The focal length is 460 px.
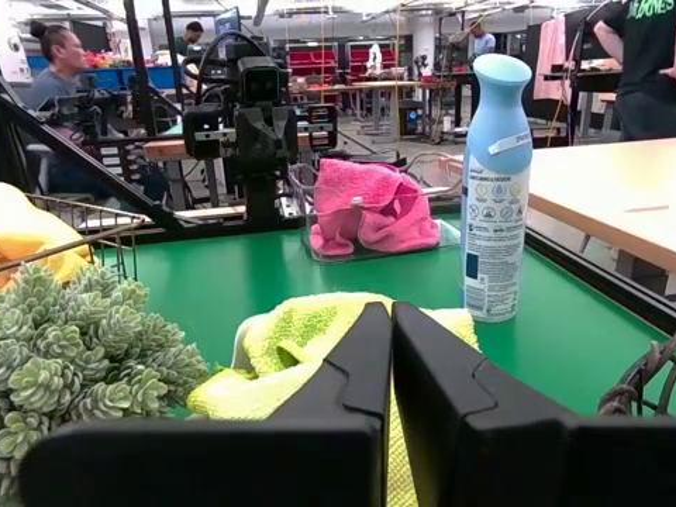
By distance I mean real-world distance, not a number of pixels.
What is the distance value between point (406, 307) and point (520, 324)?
39.2cm

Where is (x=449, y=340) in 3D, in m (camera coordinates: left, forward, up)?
(-0.020, 0.082, -0.016)

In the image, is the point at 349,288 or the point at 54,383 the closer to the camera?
the point at 54,383

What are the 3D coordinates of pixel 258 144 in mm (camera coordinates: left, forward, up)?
(96, 551, 132)

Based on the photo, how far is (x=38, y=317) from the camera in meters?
0.234

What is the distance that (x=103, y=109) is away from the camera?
245.9cm

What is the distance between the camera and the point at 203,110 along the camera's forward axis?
0.547 meters

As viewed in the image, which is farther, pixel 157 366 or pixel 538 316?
pixel 538 316

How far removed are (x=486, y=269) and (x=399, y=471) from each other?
0.307 meters

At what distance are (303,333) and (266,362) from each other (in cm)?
2.8

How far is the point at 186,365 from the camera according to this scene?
9.94 inches

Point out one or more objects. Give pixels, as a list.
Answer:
- clear bin [376,249]

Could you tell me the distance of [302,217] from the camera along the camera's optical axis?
0.709 meters

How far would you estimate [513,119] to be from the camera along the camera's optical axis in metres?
0.392

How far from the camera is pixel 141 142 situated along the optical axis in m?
2.371

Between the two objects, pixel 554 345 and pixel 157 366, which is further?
pixel 554 345

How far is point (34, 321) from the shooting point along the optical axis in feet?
0.766

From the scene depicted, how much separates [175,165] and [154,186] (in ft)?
0.562
